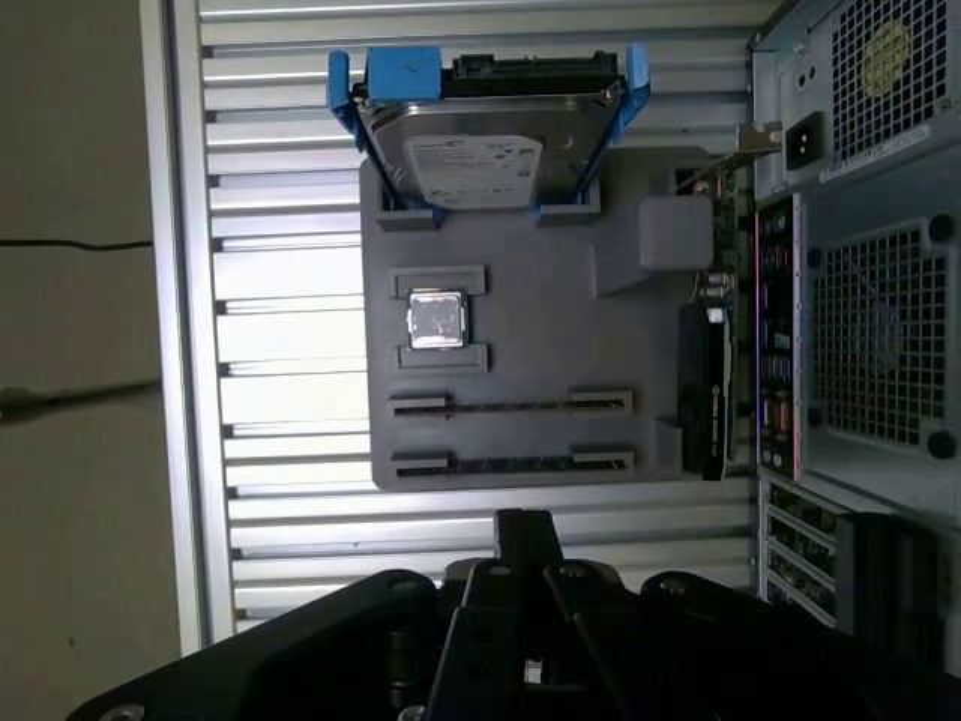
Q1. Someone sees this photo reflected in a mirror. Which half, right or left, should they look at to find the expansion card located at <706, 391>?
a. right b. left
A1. b

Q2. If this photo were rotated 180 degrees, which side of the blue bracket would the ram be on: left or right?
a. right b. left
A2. b

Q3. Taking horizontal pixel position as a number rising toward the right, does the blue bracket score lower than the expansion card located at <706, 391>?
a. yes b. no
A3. a

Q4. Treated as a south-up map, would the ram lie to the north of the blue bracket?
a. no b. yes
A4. b

